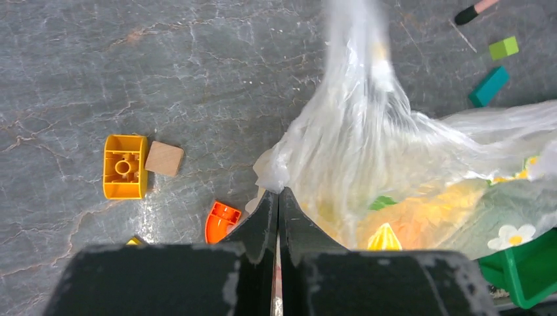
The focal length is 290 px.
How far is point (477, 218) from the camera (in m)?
0.259
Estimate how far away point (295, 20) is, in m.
0.358
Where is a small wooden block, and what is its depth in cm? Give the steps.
Pixel: (165, 156)
Edges: (148, 154), (179, 163)
Apparent span = √((179 − 148)² + (163 − 154)²) = 32 px
Real span ≈ 3.1 cm
Depth = focal length × real span ÷ apparent span = 290 × 3.1 ÷ 32 = 28.1 cm
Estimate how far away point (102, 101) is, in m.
0.297
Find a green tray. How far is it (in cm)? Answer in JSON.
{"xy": [509, 264], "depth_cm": 37.3}
